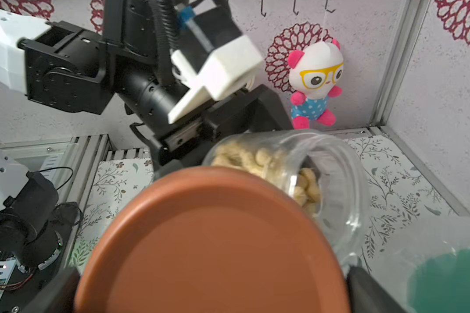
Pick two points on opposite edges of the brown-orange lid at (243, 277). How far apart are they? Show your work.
Actual size ≈ 7.2 cm
Edges: (82, 277), (342, 277)
Size in the image = 342 - 82 = 260 px
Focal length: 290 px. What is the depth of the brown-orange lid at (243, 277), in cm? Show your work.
Distance = focal length * actual size / size in the image = 290 * 7.2 / 260 = 8.0 cm
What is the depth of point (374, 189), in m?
0.601
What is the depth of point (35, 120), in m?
0.735
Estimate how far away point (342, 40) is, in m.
0.687
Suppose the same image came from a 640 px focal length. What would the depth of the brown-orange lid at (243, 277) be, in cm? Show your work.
Distance = focal length * actual size / size in the image = 640 * 7.2 / 260 = 17.7 cm
